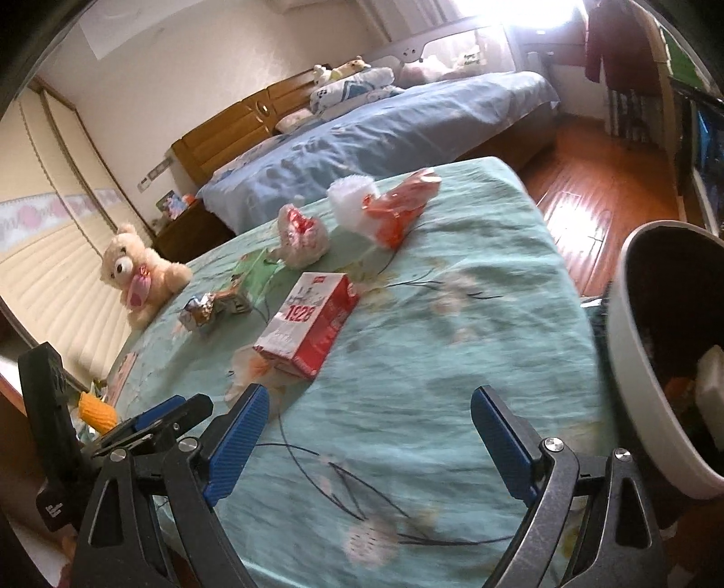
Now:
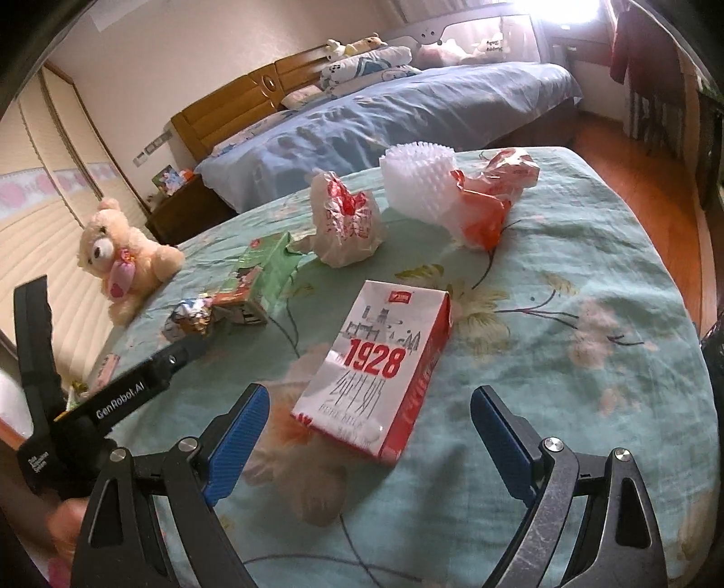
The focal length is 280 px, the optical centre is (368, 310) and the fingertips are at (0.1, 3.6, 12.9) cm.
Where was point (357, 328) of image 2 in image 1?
[294, 299]
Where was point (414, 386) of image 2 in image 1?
[323, 329]
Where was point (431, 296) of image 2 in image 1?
[336, 276]
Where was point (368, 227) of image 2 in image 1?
[314, 240]
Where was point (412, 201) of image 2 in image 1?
[348, 219]
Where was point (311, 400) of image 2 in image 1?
[265, 338]
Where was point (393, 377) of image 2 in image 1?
[306, 321]
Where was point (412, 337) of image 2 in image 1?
[320, 300]
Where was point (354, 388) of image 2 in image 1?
[287, 329]
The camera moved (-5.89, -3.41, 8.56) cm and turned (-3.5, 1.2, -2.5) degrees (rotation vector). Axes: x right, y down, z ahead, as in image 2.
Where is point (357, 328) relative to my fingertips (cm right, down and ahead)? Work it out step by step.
In image 1: (294, 299)
Lens distortion: small
With the camera's turn undone = (294, 299) rotated by (3.5, -1.2, 2.5) degrees = (288, 278)
Shift in x = 288 − 357 = -69 px
Pixels from centre = 288 − 368 = -80 px
Depth = (focal length × move right − pixels from centre × move ahead) / shift = (280 × (-5.89) − (-80) × 8.56) / (-69) = (-1649.2 − (-684.8)) / (-69) = -964.4 / (-69) = 14.0 cm
Right of the camera = (x − centre x) × depth / focal length = (357 − 368) × 14.0 / 280 = -0.6 cm
Down from the camera = (y − centre y) × depth / focal length = (328 − 310) × 14.0 / 280 = 0.9 cm
From the fingertips = (right, down, depth) − fingertips = (-0.6, 0.9, 14.0) − (0.1, 3.6, 12.9) = (-0.7, -2.7, 1.1) cm
Between the fingers? no
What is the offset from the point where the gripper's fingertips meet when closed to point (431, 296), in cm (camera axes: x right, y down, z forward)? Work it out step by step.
In image 1: (336, 276)
Lens distortion: small
With the camera's turn undone = (336, 276) rotated by (3.5, -1.2, 2.5) degrees = (332, 257)
Shift in x = 332 − 431 = -99 px
Pixels from centre = 332 − 368 = -36 px
Depth = (focal length × move right − pixels from centre × move ahead) / shift = (280 × (-5.89) − (-36) × 8.56) / (-99) = (-1649.2 − (-308.16)) / (-99) = -1341.04 / (-99) = 13.5 cm
Right of the camera = (x − centre x) × depth / focal length = (431 − 368) × 13.5 / 280 = 3.0 cm
Down from the camera = (y − centre y) × depth / focal length = (296 − 310) × 13.5 / 280 = -0.7 cm
From the fingertips = (right, down, depth) − fingertips = (3.0, -0.7, 13.5) − (0.1, 3.6, 12.9) = (2.9, -4.3, 0.6) cm
Between the fingers? no
